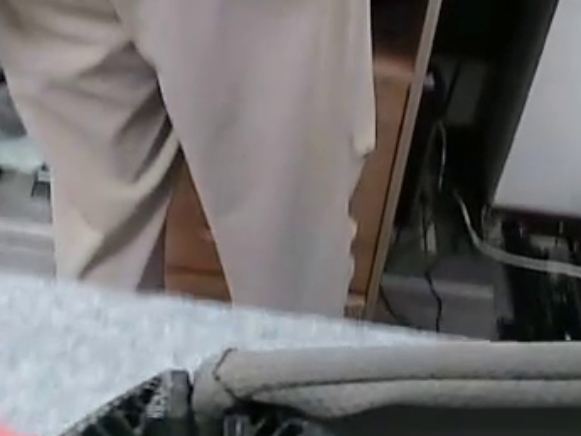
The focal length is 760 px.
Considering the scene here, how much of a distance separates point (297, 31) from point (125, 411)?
24.64 inches

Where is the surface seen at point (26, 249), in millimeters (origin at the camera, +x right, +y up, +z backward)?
(-559, -67, -1584)

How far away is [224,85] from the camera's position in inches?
28.83

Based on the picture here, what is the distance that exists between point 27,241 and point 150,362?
1255 millimetres

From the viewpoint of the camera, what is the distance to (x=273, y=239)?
0.832 meters

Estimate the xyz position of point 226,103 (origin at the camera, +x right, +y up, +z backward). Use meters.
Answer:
(-0.062, 0.110, -0.744)

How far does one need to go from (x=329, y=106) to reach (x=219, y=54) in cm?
12.2

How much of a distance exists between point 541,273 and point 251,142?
3.213ft

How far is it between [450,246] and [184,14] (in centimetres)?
109.8

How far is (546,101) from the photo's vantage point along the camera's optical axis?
1474 millimetres

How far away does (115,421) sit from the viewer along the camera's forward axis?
0.113m

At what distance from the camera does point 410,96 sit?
1043mm

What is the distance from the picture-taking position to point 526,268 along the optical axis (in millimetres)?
1589

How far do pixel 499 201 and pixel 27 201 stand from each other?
1.029 m

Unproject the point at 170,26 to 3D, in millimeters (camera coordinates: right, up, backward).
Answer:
(-109, 174, -701)

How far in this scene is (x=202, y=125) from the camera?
29.85 inches

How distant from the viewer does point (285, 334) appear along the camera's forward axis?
18.53 inches

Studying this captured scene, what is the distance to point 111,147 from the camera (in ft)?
2.650
